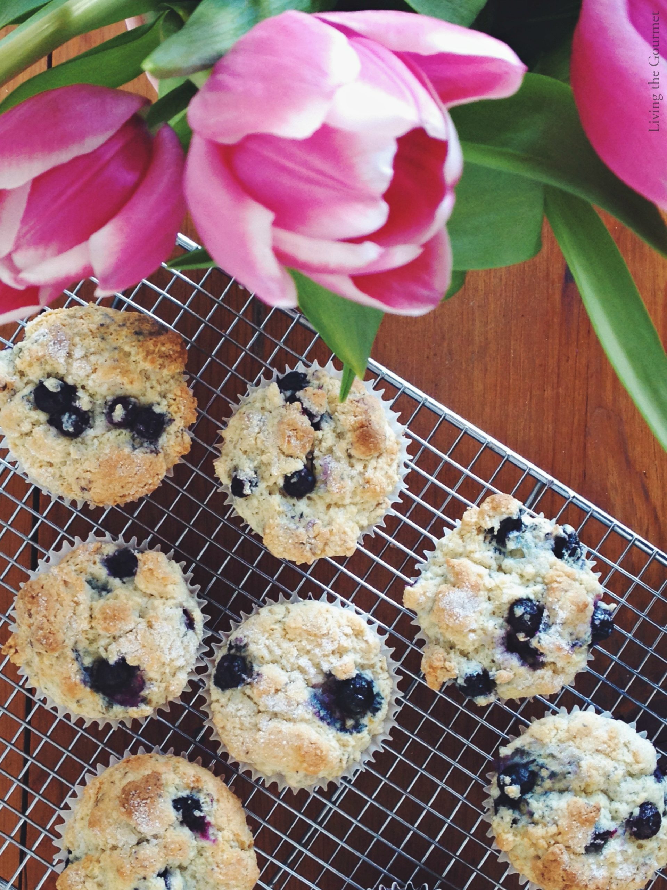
the green tulip leaf located at x=339, y=322 z-depth (meters) ... 0.35
the blueberry muffin located at x=508, y=604 behind the pink tulip located at x=340, y=153 (depth) (meters) ... 0.20
lens-to-white paper muffin liner located at x=427, y=640 distance (meters) ... 0.50
point x=194, y=49 z-depth (meters) ... 0.30
the blueberry located at x=346, y=701 depth value (meters) ... 0.48
